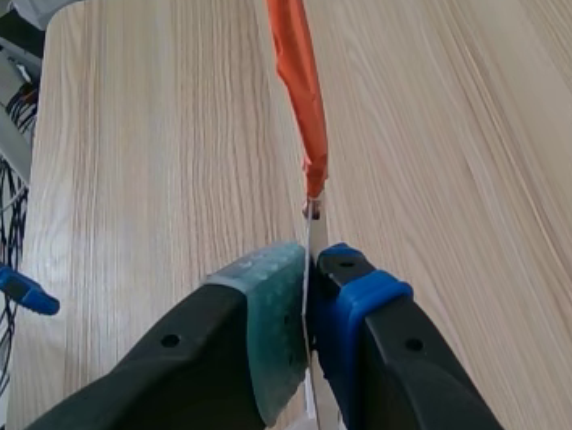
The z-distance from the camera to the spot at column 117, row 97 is 59 centimetres.
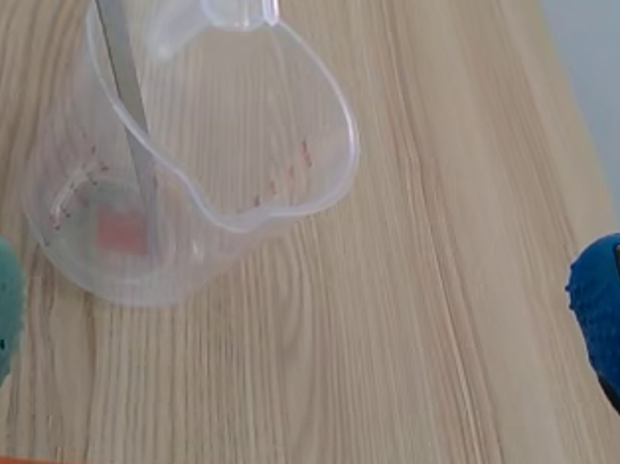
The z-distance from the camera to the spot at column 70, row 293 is 28 centimetres.
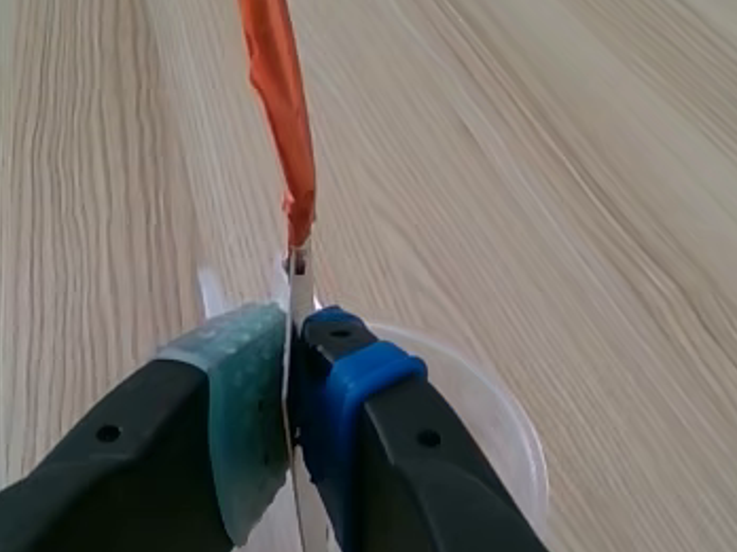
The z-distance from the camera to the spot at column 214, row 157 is 42 centimetres.
